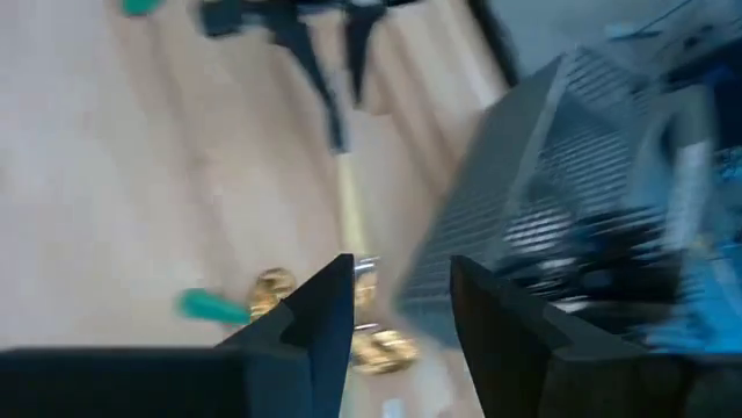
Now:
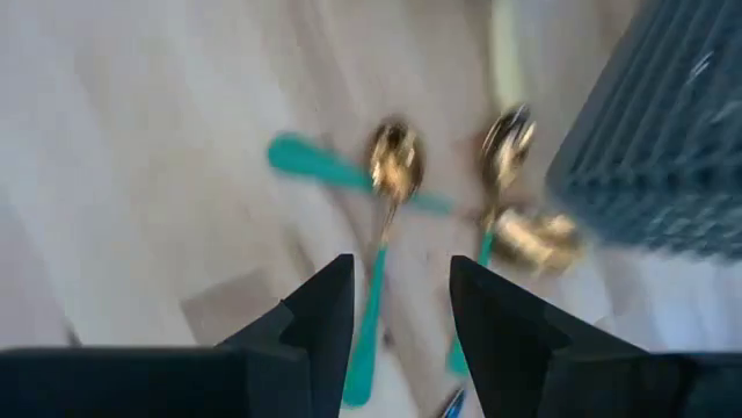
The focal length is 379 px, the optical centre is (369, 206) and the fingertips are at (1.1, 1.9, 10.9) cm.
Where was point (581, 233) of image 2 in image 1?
[419, 342]
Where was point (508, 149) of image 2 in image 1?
[361, 285]
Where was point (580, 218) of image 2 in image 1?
[419, 330]
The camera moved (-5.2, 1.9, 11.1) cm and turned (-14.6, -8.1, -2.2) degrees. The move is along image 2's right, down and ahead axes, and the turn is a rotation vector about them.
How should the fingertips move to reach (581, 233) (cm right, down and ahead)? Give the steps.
Match in image 1: (419, 342)
Lens distortion: small
With the camera's turn undone = (419, 342) rotated by (14.6, 8.1, 2.2) degrees = (467, 245)
Shift in x = 467 - 581 = -114 px
Pixels from centre = 467 - 369 = 98 px
Depth = (focal length × move right - pixels from centre × move ahead) / shift = (379 × (-5.2) - 98 × 11.1) / (-114) = (-1970.8 - 1087.8) / (-114) = -3058.6 / (-114) = 26.8 cm
Right of the camera = (x - centre x) × depth / focal length = (581 - 369) × 26.8 / 379 = 15.0 cm
Down from the camera = (y - centre y) × depth / focal length = (233 - 206) × 26.8 / 379 = 1.9 cm
From the fingertips = (right, down, depth) - fingertips = (15.0, 1.9, 26.8) - (1.1, 1.9, 10.9) = (13.9, 0.0, 15.9) cm
Is that point where the fingertips would close? no
